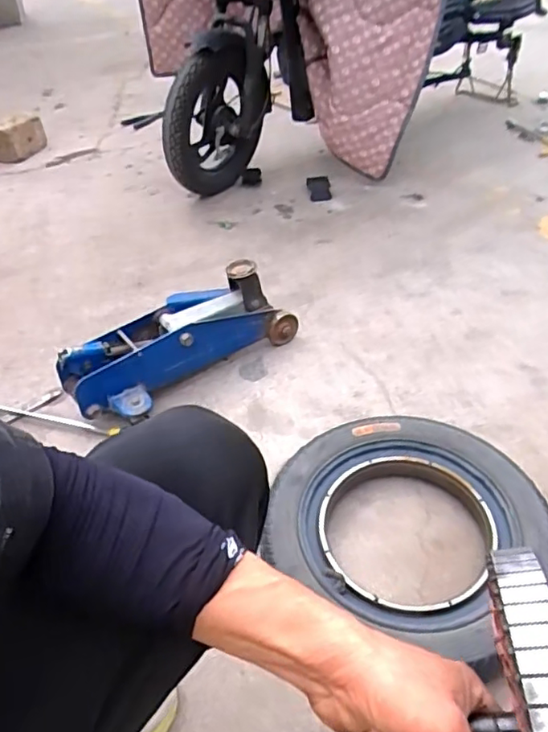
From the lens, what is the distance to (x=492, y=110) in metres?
2.012

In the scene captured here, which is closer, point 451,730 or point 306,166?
point 451,730

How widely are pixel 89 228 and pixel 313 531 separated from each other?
1.077 meters

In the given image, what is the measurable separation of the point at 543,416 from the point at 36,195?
4.641ft

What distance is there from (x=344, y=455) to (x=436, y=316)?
439 millimetres

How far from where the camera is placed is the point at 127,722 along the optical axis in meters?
0.410

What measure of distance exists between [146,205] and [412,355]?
2.905ft

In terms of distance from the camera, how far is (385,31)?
1.383 m

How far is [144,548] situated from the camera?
0.350 m

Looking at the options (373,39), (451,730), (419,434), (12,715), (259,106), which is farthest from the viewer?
(259,106)

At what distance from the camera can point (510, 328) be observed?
42.27 inches

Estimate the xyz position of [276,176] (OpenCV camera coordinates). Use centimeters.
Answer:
(0.6, -54.7, 167.7)

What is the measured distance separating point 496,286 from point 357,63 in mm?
667

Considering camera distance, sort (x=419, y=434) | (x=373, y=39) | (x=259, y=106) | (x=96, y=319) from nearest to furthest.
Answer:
1. (x=419, y=434)
2. (x=96, y=319)
3. (x=373, y=39)
4. (x=259, y=106)

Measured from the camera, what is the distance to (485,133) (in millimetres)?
1901

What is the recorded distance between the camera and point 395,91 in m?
1.455

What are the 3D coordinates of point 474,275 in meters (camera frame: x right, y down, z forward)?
(0.422, -0.190, 1.221)

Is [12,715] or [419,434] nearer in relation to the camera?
[12,715]

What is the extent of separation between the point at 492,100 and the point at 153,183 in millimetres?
1269

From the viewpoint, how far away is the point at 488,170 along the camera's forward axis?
64.28 inches

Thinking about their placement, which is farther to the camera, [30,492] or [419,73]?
[419,73]

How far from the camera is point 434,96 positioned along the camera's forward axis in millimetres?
2123

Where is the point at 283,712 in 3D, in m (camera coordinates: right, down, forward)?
(0.010, 0.372, 0.623)
